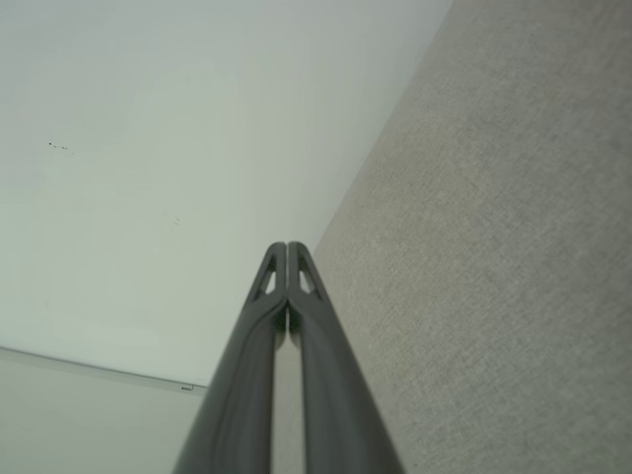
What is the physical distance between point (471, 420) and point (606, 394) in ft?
0.219

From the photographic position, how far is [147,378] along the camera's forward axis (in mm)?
1002

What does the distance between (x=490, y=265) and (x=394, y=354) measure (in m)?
0.096

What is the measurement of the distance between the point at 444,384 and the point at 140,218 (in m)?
0.655

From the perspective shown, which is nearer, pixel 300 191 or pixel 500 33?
pixel 500 33

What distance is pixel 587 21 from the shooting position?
17.8 centimetres

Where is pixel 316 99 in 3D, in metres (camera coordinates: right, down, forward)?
(0.001, -0.243, 0.565)

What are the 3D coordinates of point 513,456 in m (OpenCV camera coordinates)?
(0.091, 0.102, 0.154)

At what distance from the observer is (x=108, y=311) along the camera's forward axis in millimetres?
777

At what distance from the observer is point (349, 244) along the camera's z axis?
0.372 metres

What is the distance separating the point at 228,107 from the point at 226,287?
0.430 meters

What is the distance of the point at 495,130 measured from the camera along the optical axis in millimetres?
217

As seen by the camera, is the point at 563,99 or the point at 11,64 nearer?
the point at 563,99

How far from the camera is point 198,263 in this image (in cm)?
74.0

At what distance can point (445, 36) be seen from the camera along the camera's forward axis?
0.321 meters

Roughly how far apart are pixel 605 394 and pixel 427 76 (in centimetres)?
29.6

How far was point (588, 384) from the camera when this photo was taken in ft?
0.448

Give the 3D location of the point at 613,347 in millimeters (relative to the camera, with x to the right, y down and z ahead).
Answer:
(117, 44, 133)

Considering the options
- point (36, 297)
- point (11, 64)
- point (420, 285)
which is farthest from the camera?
point (36, 297)

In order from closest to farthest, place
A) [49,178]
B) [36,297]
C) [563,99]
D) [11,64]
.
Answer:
[563,99]
[11,64]
[49,178]
[36,297]

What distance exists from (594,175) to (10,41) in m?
0.729

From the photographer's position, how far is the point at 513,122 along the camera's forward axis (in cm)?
20.5

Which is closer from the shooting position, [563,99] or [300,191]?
[563,99]
